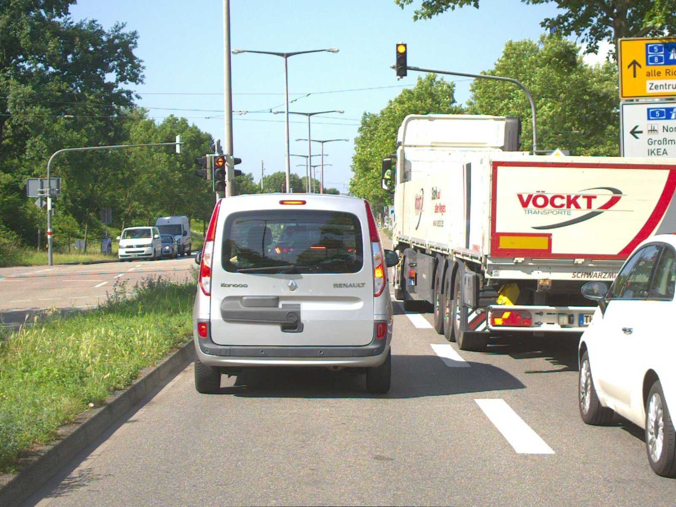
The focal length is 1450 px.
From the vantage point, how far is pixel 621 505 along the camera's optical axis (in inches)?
308

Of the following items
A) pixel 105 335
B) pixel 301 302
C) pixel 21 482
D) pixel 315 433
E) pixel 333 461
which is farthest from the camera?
pixel 105 335

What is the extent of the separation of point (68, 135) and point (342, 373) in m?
69.1

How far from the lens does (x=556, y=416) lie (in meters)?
11.6

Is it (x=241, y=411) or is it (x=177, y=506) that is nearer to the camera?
(x=177, y=506)

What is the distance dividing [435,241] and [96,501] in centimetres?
1436

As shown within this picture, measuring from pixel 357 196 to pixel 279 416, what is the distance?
228 cm

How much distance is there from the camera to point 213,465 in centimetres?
912

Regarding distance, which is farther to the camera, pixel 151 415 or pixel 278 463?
pixel 151 415

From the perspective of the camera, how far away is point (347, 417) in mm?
11434

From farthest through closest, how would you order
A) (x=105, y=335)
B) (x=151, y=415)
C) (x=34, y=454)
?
(x=105, y=335) → (x=151, y=415) → (x=34, y=454)

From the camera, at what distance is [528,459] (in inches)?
369

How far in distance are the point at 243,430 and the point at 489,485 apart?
8.85 ft

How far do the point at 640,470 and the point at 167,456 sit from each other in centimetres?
305

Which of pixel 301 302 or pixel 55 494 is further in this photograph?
pixel 301 302

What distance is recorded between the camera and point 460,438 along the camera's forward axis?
10.3 m

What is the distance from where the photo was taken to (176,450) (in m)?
9.70

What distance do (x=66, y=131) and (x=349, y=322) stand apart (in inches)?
2722

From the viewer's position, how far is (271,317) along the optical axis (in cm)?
1230

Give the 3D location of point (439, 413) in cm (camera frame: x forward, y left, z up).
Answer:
(1165, -81, -128)

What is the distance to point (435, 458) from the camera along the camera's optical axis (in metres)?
9.54

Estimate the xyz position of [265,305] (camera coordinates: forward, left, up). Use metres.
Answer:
(12.28, 0.61, -0.43)

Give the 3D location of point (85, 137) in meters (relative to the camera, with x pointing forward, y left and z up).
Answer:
(79.69, 13.92, 6.37)
